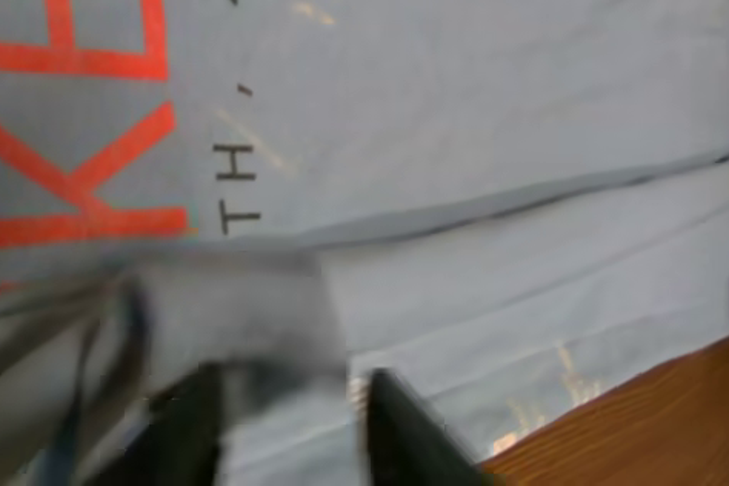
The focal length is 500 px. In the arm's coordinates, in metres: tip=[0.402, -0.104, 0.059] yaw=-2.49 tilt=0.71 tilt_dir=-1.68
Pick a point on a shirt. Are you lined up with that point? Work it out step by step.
Shirt: at (243, 309)
Where the gripper would land if it went straight down: (187, 328)
Error right in the image ≈ 0.019 m
Error up in the image ≈ 0.004 m
Image right, in the arm's axes = (cos(yaw), sin(yaw)) = (cos(-2.49), sin(-2.49)) = (-0.795, -0.606)
Image up, in the arm's axes = (-sin(yaw), cos(yaw)) = (0.606, -0.795)
Move = error right · image right + error up · image up = 0.019 · (-0.795, -0.606) + 0.004 · (0.606, -0.795) = (-0.013, -0.015) m
Target = tip + move = (0.402, -0.104) + (-0.013, -0.015) = (0.389, -0.119) m
Length of the move = √((-0.013)² + (-0.015)²) = 0.01985 m
Lined up (within 0.02 m)? 0.01985 < 0.02, so yes
